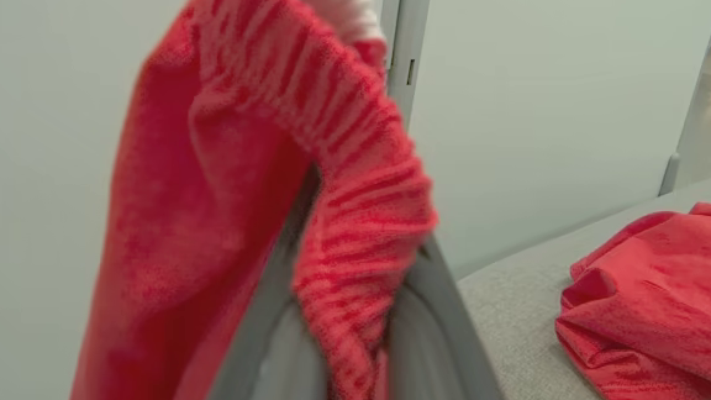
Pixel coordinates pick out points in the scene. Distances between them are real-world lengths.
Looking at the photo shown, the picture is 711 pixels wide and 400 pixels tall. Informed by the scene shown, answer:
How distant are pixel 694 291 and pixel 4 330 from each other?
0.58 metres

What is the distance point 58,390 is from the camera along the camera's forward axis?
616 mm

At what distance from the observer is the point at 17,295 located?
1.803 ft

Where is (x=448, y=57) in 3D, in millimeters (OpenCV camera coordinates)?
(129, -196, 808)

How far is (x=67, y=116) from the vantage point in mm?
511

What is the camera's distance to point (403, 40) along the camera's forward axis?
0.74m

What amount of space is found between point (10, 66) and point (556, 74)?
81.8cm

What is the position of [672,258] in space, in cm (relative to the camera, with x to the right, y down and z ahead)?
(25.0, 4.5, 48.5)

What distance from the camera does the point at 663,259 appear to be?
48.7cm

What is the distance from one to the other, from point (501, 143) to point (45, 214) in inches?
26.83

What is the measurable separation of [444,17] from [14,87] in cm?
51.9

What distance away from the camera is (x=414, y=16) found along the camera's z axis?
0.74m

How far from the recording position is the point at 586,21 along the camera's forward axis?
991 mm

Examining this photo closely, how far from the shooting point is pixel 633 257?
19.41 inches

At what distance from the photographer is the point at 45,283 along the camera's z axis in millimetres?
562

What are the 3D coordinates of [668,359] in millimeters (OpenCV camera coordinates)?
(218, 110, 435)
